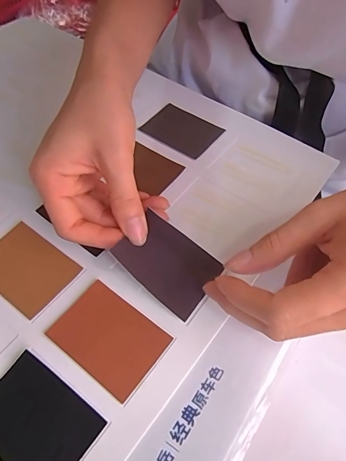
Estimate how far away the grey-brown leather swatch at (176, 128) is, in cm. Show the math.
Opposite edges: (138, 128), (225, 131)
Physical size: about 8.0 cm
Size in pixels = sqrt((225 - 138)^2 + (131 - 128)^2) = 87 px
Focal length: about 360 px
Distance = focal length * physical size / size in pixels = 360 * 8.0 / 87 = 33.1 cm
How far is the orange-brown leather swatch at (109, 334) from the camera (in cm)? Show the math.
Opposite edges: (71, 305), (148, 372)
Physical size: about 6.5 cm
Size in pixels = sqrt((148 - 71)^2 + (372 - 305)^2) = 102 px
Distance = focal length * physical size / size in pixels = 360 * 6.5 / 102 = 22.9 cm
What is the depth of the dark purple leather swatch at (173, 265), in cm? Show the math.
Opposite edges: (122, 239), (199, 303)
Physical size: about 6.8 cm
Size in pixels = sqrt((199 - 122)^2 + (303 - 239)^2) = 100 px
Distance = focal length * physical size / size in pixels = 360 * 6.8 / 100 = 24.5 cm
